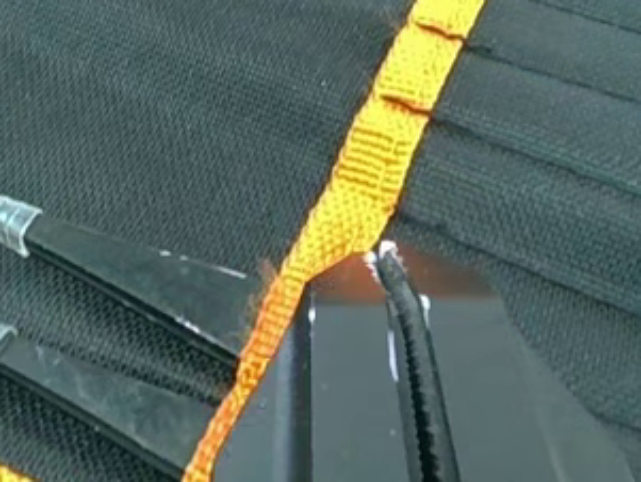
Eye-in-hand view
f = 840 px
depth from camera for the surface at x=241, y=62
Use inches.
Roughly 5.1 inches.
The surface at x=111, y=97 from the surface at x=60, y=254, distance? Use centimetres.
That's roughly 3.0 centimetres.
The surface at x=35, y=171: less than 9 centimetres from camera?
no
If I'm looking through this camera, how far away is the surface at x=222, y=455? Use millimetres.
It's roughly 70 millimetres from the lens.
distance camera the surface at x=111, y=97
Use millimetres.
Its depth is about 125 millimetres.
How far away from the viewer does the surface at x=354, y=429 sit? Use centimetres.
It's about 6.4 centimetres away.
